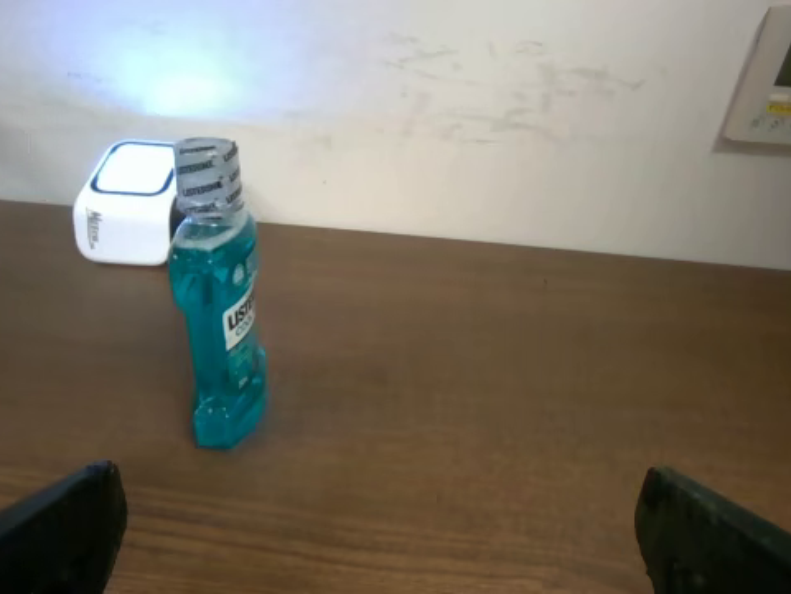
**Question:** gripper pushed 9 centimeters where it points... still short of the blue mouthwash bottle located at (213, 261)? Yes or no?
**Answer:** yes

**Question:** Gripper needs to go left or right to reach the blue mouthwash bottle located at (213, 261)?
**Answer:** My answer: left.

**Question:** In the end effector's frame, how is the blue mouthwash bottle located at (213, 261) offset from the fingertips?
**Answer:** Move 8.3 centimeters left, 2.4 centimeters down and 17.6 centimeters forward.

